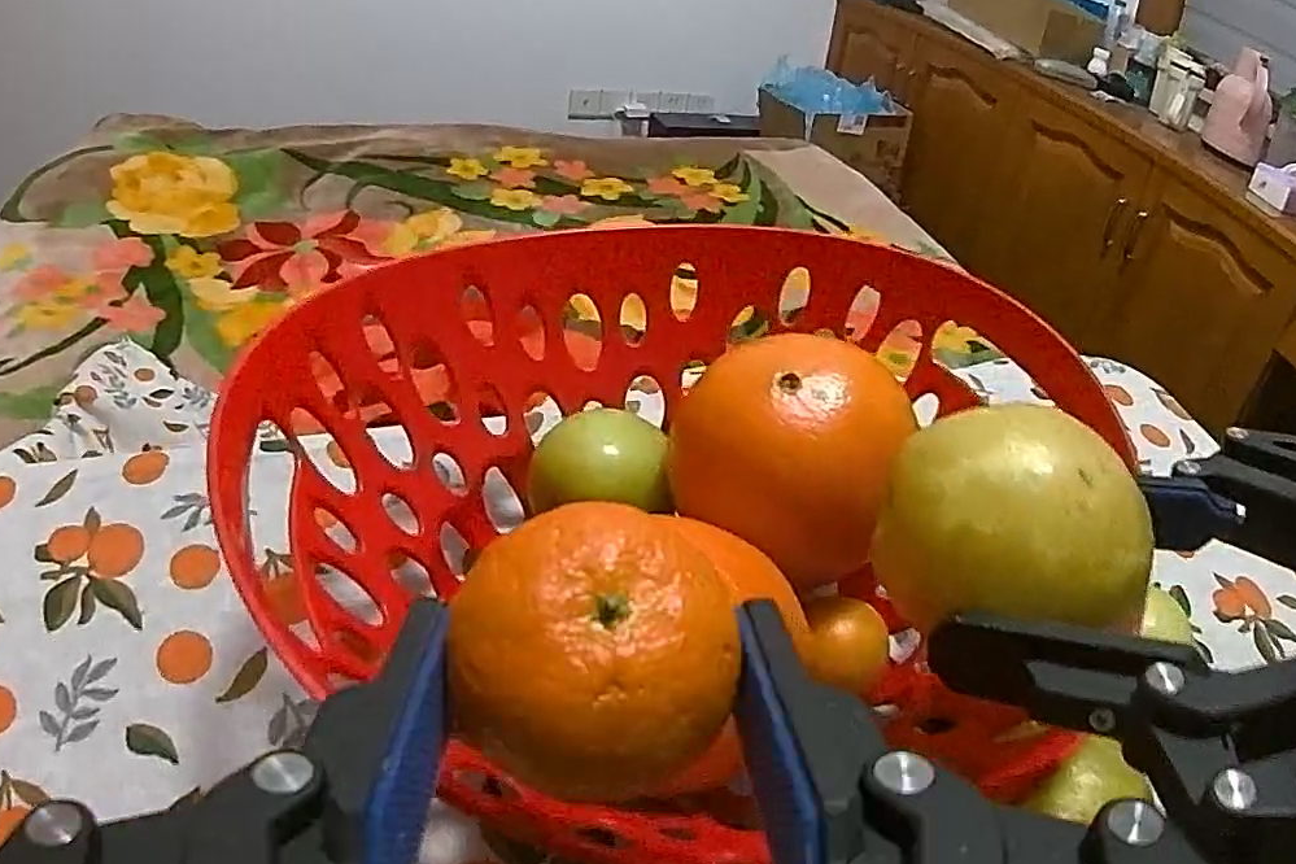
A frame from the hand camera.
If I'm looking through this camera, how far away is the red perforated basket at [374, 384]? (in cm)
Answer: Approximately 23.8 cm.
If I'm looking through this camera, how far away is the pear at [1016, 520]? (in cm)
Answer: Approximately 13.4 cm.
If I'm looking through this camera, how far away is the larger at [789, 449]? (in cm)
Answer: Approximately 21.0 cm.
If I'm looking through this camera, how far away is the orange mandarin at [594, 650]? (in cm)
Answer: Approximately 9.7 cm.
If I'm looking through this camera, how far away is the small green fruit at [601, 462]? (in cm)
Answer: Approximately 25.2 cm.
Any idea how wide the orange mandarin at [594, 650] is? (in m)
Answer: Somewhere near 0.039 m.
